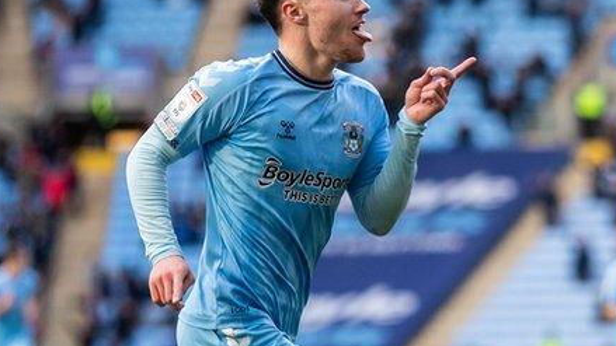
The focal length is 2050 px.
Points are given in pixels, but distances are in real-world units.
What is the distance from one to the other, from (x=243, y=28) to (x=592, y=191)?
10.0m

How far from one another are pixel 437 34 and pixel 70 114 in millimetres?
8248

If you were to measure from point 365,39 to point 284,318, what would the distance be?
3.52 feet

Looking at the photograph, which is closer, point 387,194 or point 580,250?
point 387,194

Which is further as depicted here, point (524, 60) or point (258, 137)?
point (524, 60)

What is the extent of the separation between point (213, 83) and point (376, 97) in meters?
0.71

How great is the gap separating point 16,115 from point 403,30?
817cm

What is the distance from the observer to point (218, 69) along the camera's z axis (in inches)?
301

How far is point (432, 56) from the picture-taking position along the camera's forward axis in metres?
38.5

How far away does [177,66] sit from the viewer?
41.8m

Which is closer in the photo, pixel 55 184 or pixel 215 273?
pixel 215 273

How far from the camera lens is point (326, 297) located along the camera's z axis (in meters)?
34.9

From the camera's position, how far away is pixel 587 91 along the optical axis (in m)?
35.1

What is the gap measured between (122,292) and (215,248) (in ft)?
92.9

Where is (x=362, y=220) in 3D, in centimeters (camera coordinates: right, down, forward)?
(21, 19, 797)

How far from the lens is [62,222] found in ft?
128

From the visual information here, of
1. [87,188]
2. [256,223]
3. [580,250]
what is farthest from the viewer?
[87,188]

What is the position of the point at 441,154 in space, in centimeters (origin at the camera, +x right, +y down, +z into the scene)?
(233, -32, 3593)

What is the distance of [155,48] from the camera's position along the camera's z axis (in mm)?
41888

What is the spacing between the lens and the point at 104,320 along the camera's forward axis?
3583 centimetres

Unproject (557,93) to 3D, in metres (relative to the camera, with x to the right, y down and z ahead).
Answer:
(4.53, -1.45, 37.13)

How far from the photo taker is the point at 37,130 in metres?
39.8

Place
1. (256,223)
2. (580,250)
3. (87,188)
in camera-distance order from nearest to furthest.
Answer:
(256,223) < (580,250) < (87,188)
